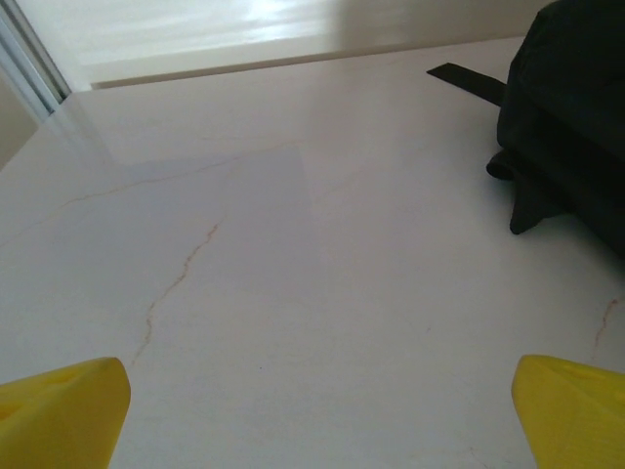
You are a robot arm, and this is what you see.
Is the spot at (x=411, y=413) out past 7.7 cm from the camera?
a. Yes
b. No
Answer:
a. Yes
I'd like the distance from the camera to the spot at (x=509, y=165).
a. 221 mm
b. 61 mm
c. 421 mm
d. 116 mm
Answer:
a. 221 mm
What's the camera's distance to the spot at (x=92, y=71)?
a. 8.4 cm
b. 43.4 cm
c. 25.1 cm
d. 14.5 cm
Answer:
b. 43.4 cm
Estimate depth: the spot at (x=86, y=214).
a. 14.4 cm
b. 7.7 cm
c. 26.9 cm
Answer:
c. 26.9 cm
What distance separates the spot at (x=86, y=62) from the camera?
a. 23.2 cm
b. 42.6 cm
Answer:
b. 42.6 cm
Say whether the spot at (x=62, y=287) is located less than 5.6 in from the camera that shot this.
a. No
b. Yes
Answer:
a. No
